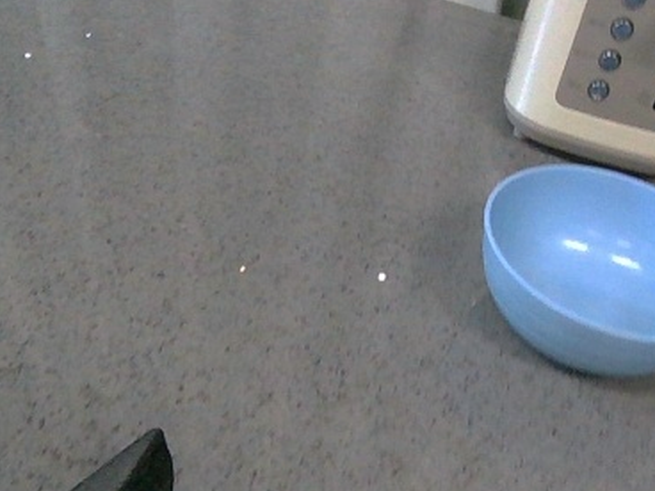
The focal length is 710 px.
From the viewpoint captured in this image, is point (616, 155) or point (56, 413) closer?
point (56, 413)

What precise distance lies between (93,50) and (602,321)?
16.89 inches

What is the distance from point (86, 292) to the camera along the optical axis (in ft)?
1.180

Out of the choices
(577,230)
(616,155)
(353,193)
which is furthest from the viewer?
(616,155)

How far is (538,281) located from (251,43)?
34.9 cm

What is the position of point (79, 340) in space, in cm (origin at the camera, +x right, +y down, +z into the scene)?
(-11.3, 4.4, 33.3)

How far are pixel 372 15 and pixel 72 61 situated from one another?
0.955 ft

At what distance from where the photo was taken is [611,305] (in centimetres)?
37.9

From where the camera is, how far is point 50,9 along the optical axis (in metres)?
0.631

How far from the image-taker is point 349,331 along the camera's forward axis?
354 millimetres

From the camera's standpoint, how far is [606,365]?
0.312m

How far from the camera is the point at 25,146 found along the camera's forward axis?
45.9 cm

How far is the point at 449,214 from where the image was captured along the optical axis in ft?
1.470

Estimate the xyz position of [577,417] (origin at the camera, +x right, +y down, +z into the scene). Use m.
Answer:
(0.118, 0.081, 0.321)

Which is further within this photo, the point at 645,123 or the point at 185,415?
the point at 645,123

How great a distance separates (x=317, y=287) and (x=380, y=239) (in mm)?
60

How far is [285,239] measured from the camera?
411mm

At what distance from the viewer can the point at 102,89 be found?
52.8 cm

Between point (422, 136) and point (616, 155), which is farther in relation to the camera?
point (422, 136)

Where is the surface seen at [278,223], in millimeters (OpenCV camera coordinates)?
(-28, -12, 421)

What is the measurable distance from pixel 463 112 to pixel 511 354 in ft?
0.870

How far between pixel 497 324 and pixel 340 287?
8.6 centimetres

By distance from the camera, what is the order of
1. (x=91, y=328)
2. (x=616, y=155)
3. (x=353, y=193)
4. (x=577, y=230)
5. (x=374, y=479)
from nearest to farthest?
(x=374, y=479) → (x=91, y=328) → (x=577, y=230) → (x=353, y=193) → (x=616, y=155)
